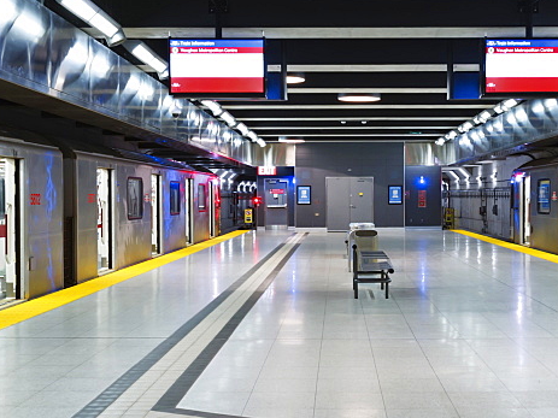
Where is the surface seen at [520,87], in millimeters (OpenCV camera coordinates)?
(3037, -1539, 8980)

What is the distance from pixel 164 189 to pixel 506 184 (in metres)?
10.6

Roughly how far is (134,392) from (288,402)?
1.14 m

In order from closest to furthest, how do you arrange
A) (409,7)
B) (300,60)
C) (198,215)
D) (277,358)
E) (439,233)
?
(277,358)
(409,7)
(300,60)
(198,215)
(439,233)

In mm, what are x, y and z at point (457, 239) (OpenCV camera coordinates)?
(5884, 997, 23696)

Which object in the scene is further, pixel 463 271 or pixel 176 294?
pixel 463 271

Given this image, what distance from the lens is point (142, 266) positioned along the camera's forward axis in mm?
15309

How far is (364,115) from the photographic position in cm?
2135

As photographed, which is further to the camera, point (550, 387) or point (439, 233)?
point (439, 233)

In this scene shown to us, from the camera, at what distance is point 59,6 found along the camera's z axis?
9.68m

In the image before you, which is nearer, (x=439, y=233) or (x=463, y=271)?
(x=463, y=271)

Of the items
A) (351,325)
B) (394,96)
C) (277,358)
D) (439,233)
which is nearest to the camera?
(277,358)

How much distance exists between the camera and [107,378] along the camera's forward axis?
5.67m

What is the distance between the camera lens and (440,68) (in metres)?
12.7

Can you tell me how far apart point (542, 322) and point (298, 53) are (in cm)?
627

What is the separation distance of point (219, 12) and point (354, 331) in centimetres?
457

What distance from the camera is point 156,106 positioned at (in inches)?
576

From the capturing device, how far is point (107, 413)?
4.73 m

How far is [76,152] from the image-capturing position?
38.9 ft

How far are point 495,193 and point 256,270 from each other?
12.8 metres

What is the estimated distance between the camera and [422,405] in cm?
464

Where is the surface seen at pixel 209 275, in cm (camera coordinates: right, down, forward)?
(-121, 118, 1330)

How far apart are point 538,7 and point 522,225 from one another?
12.5 metres
